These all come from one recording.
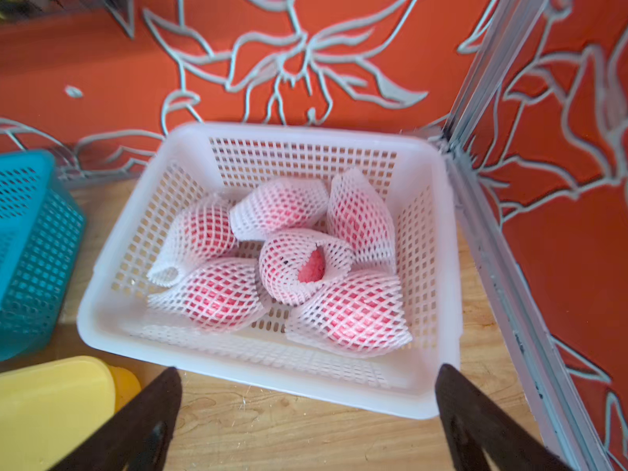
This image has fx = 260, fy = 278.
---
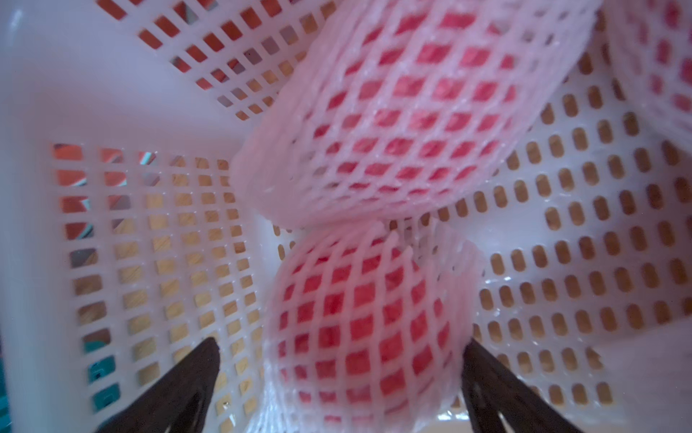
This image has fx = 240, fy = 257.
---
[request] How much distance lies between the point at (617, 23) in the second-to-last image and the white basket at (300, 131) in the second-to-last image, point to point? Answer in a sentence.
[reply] The real-world distance between the point at (617, 23) in the second-to-last image and the white basket at (300, 131) in the second-to-last image is approximately 30.7 centimetres.
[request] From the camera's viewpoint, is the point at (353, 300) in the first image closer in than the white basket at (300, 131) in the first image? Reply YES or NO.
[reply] YES
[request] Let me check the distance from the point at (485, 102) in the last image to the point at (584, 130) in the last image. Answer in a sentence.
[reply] The segment joining the point at (485, 102) in the last image and the point at (584, 130) in the last image has a length of 8.1 centimetres.
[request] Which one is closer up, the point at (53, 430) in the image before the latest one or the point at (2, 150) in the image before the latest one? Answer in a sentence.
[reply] Between the point at (53, 430) in the image before the latest one and the point at (2, 150) in the image before the latest one, the one more in the foreground is the point at (53, 430) in the image before the latest one.
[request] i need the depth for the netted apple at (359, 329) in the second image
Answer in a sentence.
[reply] The netted apple at (359, 329) in the second image has a depth from the camera of 8.5 centimetres.
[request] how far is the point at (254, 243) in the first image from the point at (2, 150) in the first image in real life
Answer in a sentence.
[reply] The point at (2, 150) in the first image and the point at (254, 243) in the first image are 44.1 centimetres apart.
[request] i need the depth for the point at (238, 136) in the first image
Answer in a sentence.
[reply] The z-distance from the camera to the point at (238, 136) in the first image is 34.6 centimetres.
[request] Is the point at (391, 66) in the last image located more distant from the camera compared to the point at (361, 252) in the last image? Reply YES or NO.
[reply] NO
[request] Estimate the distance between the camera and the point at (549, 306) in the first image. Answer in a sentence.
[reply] Looking through the camera, the point at (549, 306) in the first image is about 34.6 centimetres away.
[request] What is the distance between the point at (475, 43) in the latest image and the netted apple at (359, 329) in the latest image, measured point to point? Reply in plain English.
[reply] Straight-line distance, the point at (475, 43) in the latest image to the netted apple at (359, 329) in the latest image: 8.8 centimetres.
